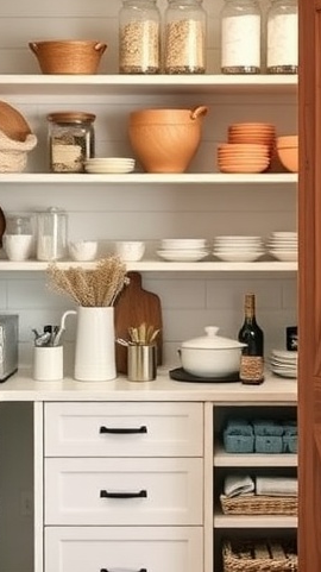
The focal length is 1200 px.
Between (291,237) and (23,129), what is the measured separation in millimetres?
1066

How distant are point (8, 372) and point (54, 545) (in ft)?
2.12

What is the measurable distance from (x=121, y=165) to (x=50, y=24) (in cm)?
70

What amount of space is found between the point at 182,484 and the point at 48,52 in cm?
157

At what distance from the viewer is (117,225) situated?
15.2 feet

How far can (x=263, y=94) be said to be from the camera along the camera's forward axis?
4527mm

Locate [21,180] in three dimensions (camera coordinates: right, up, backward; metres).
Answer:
(-0.49, 0.37, -4.24)

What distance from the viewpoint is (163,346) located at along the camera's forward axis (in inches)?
184

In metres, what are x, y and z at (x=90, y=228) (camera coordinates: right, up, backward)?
(-0.27, 0.22, -4.63)

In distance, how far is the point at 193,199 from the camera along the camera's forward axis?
4622 millimetres

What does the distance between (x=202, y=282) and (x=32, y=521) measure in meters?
1.13

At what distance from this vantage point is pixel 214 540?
438cm

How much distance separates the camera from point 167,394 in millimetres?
4104

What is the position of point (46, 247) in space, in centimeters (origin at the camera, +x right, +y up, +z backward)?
(-42, 14, -442)

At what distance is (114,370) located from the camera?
4358 millimetres

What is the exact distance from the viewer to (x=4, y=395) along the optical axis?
162 inches

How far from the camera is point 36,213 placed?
4585 millimetres

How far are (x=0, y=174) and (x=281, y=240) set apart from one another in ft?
3.38
